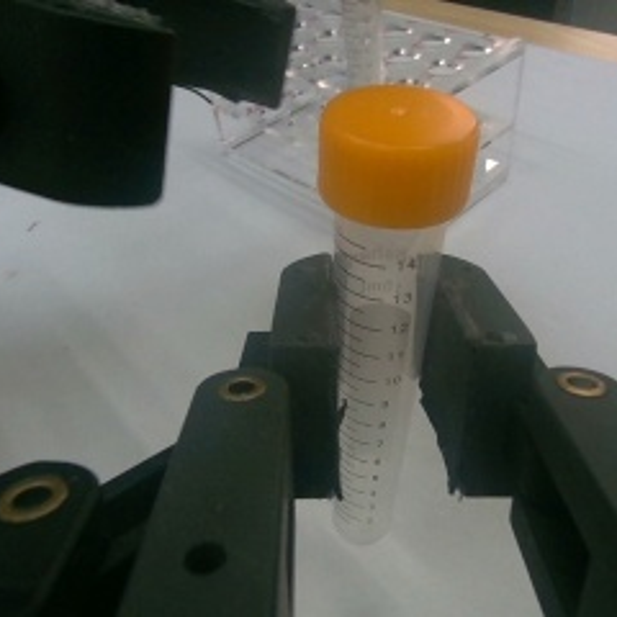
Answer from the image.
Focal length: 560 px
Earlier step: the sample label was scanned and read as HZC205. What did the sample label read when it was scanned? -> HZC205
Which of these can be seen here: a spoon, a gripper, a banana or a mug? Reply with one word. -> Gripper
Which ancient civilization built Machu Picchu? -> Machu Picchu was built by the Inca.
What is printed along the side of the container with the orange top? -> It has a scale of short dark lines with numbers beside them.
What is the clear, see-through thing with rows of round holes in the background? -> It looks like a clear plastic rack for holding tubes.
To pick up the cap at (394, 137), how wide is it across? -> 0.7 inches
